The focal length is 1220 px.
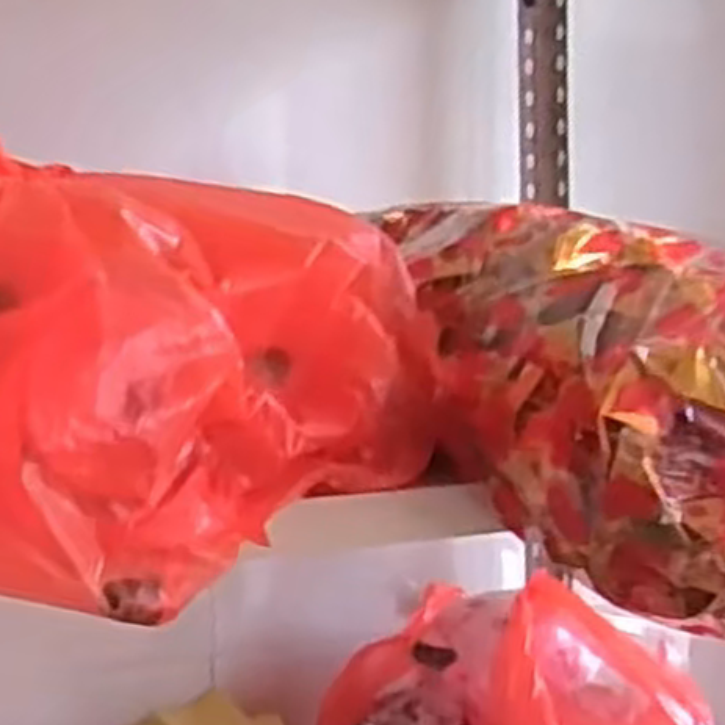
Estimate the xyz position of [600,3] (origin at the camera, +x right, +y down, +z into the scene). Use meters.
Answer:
(0.323, -0.484, 1.729)

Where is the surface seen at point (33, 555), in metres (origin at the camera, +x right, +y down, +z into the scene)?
(-0.154, 0.090, 0.562)

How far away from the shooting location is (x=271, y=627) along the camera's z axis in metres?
1.040

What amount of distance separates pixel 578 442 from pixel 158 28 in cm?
60.4

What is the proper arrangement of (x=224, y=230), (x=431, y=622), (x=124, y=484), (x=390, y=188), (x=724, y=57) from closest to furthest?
1. (x=124, y=484)
2. (x=224, y=230)
3. (x=431, y=622)
4. (x=390, y=188)
5. (x=724, y=57)

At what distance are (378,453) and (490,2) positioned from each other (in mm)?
574

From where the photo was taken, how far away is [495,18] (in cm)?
111.7

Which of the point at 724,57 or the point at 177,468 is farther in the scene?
the point at 724,57

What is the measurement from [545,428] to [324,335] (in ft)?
0.409

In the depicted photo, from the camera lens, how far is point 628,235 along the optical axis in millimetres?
749

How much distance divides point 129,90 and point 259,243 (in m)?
0.480

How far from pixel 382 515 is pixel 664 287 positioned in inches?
8.30

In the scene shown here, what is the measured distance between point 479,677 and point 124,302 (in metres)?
0.489

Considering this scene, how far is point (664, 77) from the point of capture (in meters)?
1.632

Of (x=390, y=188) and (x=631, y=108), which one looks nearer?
(x=390, y=188)

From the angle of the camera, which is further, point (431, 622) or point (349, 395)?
point (431, 622)

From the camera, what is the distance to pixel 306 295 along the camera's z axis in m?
0.647

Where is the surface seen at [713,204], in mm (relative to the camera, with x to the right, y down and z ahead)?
(423, -189, 1516)

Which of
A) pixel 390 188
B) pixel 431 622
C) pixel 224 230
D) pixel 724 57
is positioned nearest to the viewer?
pixel 224 230

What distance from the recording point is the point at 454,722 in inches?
35.73

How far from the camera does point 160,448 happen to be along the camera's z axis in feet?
1.863

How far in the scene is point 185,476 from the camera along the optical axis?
0.601 metres

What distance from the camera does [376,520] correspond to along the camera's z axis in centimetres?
73.4
